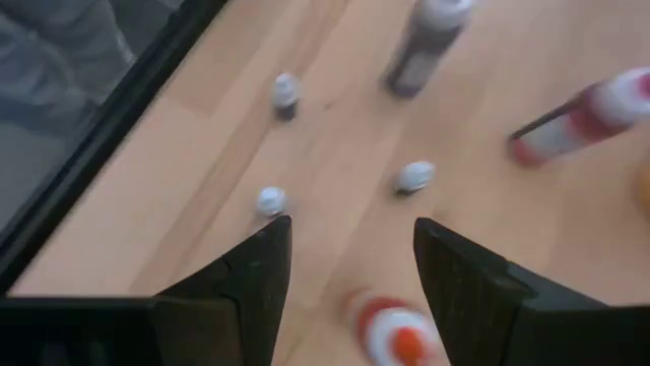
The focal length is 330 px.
Q: Ignoring left-right and up-down, how far ahead of the fingers along the approach axis is the bottle at <430, 23>?
A: Approx. 4.9 inches
Q: does the gripper need to shift right to line up with the bottle at <430, 23>
A: Yes
